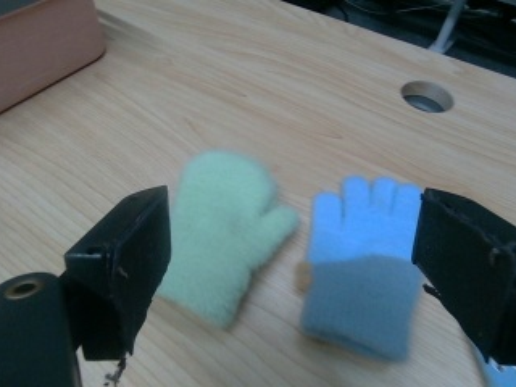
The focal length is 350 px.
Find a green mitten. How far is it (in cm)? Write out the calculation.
Pixel: (228, 221)
Endpoints: (171, 300), (261, 166)
Size in pixels = sqrt((261 - 171)^2 + (300 - 166)^2) = 161 px
Actual size: about 10.2 cm
Distance from the camera = focal length * actual size / size in pixels = 350 * 10.2 / 161 = 22.2 cm
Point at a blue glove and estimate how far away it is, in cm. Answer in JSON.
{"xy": [358, 258], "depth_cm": 21.5}
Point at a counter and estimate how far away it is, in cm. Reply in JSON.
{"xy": [158, 121], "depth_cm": 30.4}
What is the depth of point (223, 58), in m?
0.366
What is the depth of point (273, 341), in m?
0.195
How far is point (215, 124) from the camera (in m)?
0.303
